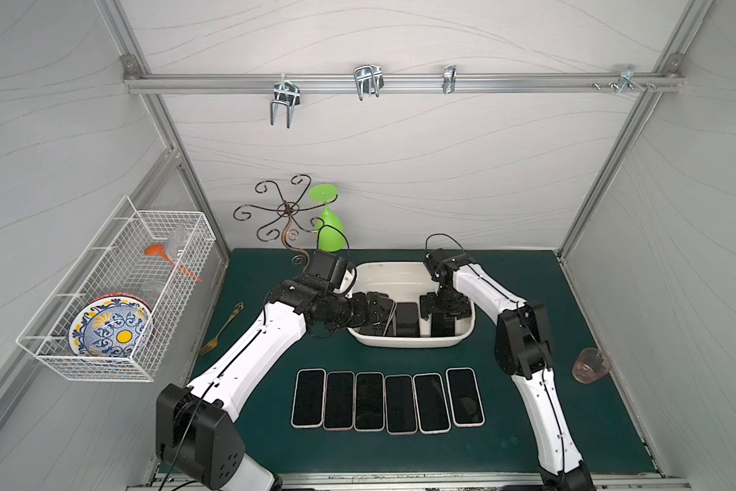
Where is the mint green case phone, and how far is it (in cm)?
(368, 402), 89.0 cm
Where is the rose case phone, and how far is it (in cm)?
(340, 388), 92.0 cm
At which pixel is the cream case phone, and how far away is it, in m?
(429, 394), 0.904 m
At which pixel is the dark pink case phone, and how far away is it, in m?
(463, 385), 0.934 m
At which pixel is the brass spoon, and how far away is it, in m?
(207, 347), 1.001 m
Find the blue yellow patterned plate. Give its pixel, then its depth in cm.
(109, 325), 63.2 cm
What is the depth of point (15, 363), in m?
0.532
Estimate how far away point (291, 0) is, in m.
0.730
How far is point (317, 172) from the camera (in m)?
1.034
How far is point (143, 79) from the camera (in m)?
0.801
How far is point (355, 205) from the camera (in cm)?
112.4
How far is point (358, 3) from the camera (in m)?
0.732
